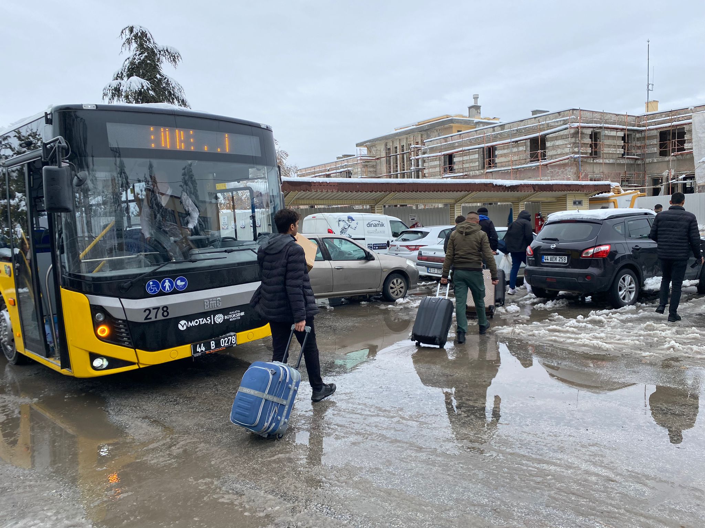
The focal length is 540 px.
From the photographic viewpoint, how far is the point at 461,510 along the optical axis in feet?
10.8

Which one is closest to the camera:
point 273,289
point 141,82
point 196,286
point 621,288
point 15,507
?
point 15,507

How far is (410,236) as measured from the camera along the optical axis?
14602 millimetres

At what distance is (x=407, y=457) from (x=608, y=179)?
41578 millimetres

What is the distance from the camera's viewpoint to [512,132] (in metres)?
41.8

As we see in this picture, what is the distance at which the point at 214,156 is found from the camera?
6.20m

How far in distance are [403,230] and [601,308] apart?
6.80 meters

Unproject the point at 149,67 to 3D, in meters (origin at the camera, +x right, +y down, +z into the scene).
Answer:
(-5.44, -5.28, 14.38)

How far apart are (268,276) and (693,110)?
1684 inches

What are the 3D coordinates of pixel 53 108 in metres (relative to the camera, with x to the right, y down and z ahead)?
(-2.97, -1.55, 5.33)

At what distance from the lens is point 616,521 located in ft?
10.3

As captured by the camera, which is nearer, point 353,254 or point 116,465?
point 116,465

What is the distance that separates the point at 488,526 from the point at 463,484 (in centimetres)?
50

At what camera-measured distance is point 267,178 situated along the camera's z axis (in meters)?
6.72

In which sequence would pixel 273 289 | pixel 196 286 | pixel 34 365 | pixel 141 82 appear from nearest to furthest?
pixel 273 289
pixel 196 286
pixel 34 365
pixel 141 82

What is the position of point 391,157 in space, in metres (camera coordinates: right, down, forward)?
(4.24, -11.46, 57.75)

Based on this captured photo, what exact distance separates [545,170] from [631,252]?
33.1m

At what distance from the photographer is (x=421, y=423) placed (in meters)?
4.77

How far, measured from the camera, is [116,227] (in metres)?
5.42

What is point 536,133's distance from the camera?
132ft

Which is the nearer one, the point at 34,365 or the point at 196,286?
the point at 196,286

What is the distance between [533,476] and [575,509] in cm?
45

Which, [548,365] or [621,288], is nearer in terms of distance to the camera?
[548,365]
